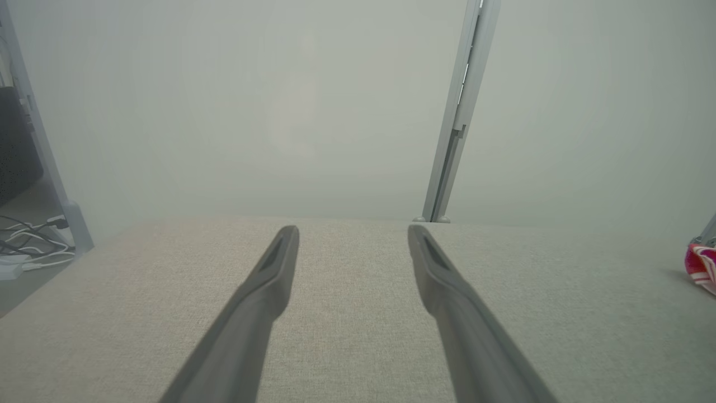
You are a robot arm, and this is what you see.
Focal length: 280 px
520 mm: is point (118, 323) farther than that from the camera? No
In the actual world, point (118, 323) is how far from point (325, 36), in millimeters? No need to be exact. 568 mm
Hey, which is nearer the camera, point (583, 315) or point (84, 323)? Point (84, 323)
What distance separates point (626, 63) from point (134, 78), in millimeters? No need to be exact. 1116 mm
